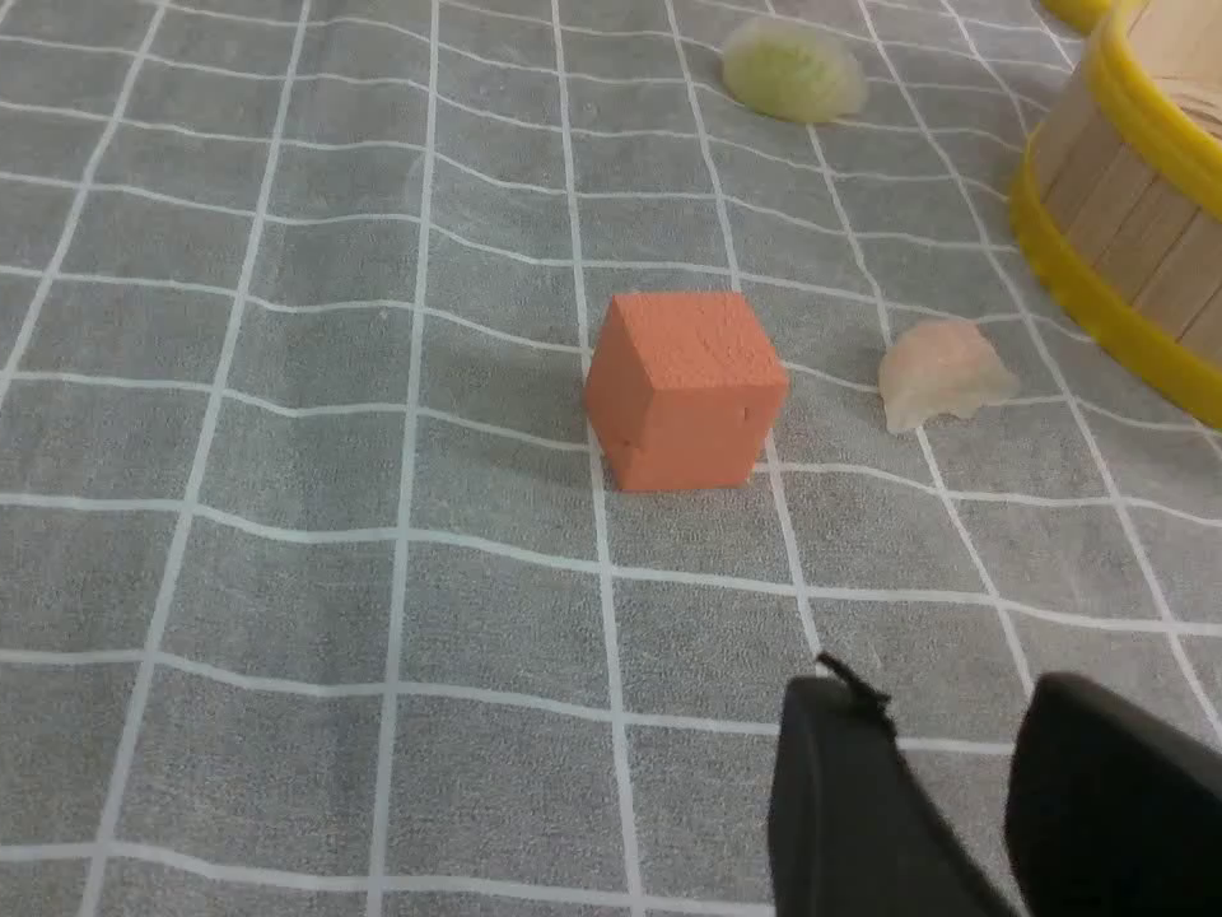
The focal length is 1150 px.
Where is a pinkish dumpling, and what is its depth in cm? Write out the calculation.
Position in the image: (941, 375)
Edge pixels: (877, 385), (998, 355)
Size in pixels = √((998 − 877)² + (385 − 355)²) = 125 px
Real size ≈ 3.4 cm
Depth = focal length × real size ÷ size in pixels = 1150 × 3.4 ÷ 125 = 31.3 cm
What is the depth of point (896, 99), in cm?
46.4
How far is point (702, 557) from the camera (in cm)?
27.4
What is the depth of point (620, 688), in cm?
24.3
